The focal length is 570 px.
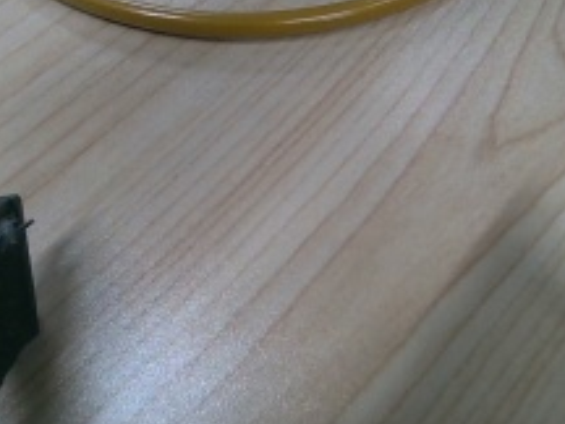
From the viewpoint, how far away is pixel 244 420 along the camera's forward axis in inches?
3.57

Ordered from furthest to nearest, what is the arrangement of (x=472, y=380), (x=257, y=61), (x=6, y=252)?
(x=257, y=61), (x=472, y=380), (x=6, y=252)

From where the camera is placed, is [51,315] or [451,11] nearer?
[51,315]

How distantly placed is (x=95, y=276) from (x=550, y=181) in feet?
0.281

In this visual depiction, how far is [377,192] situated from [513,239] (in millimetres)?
25

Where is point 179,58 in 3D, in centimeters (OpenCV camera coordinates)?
(-2.2, -3.2, 11.8)

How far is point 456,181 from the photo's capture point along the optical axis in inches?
4.28

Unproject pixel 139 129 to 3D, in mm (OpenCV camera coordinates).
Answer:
(-28, -16, 111)

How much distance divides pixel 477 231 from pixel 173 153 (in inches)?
2.29

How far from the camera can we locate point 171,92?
114 millimetres

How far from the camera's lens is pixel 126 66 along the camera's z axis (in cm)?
11.7

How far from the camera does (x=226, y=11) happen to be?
12.3cm

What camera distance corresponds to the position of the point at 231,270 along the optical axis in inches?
3.94

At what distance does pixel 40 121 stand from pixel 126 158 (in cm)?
2.0

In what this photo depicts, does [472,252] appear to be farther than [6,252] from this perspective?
Yes

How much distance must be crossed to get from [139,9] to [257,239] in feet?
0.187

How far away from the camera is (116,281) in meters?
0.098

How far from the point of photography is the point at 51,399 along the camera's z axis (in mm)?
90

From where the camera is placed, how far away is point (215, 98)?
11.4cm

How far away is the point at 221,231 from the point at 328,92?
37 millimetres

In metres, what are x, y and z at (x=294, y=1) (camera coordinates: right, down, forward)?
(0.002, -0.047, 0.125)

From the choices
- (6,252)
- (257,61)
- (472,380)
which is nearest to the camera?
(6,252)
